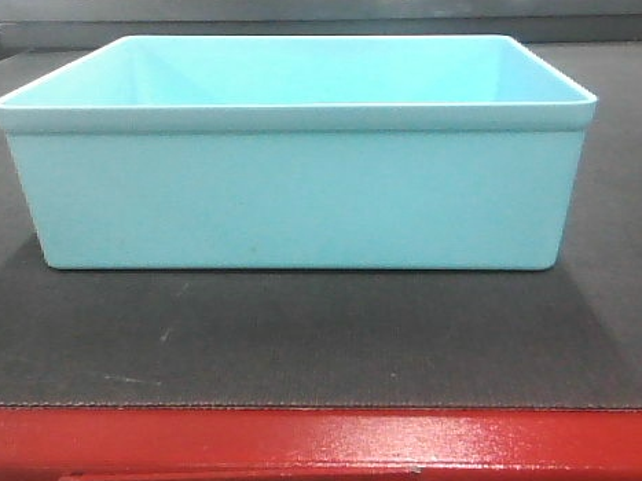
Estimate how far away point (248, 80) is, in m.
0.576
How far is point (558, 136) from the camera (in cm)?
35.2
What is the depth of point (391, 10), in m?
1.076
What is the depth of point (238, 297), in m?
0.373
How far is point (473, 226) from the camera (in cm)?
37.6
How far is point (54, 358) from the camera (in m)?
0.323
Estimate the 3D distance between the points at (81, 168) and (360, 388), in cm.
19.6
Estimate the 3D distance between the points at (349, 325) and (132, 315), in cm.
11.5
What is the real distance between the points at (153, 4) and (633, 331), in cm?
98.8
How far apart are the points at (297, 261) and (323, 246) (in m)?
0.018
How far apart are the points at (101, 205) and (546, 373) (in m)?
0.251
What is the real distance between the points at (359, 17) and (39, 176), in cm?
81.0
